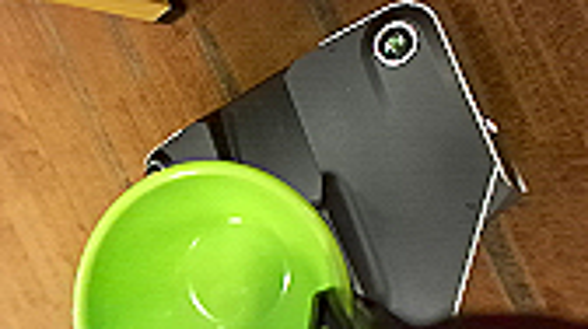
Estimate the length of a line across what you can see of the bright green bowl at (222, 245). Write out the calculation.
Physical size ~ 11.9 cm
Endpoints: (85, 245), (337, 245)
Size in the image = 337 - 85 = 252 px
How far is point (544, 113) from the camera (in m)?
0.574
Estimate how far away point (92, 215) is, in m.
1.344
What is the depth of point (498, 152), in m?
0.385
